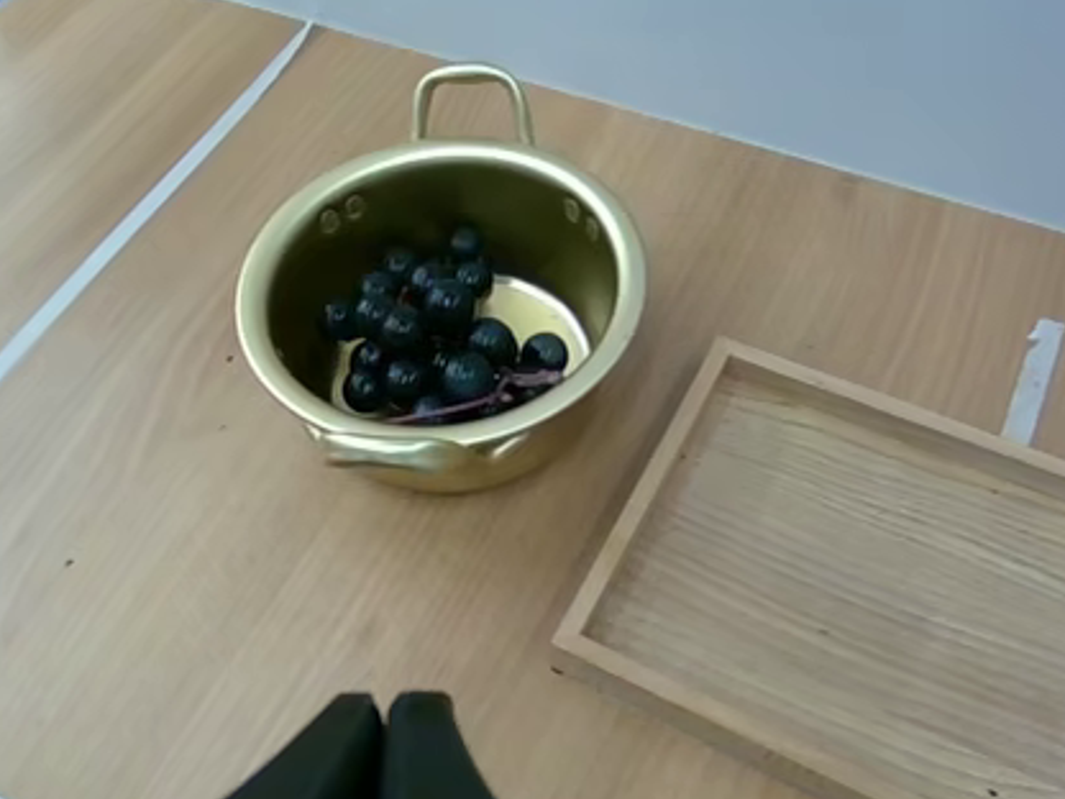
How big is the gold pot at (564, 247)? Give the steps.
True size: about 15.8 cm
Opposite edges: (335, 169), (564, 438)
Apparent size = sqrt((564 - 335)^2 + (438 - 169)^2) = 353 px
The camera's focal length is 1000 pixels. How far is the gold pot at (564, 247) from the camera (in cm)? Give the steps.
Distance = focal length * true size / apparent size = 1000 * 15.8 / 353 = 44.8 cm
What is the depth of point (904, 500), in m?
0.40
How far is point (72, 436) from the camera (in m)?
0.46
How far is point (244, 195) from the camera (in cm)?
53.9
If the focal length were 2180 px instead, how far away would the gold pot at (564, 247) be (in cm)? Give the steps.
Distance = focal length * true size / apparent size = 2180 * 15.8 / 353 = 97.6 cm
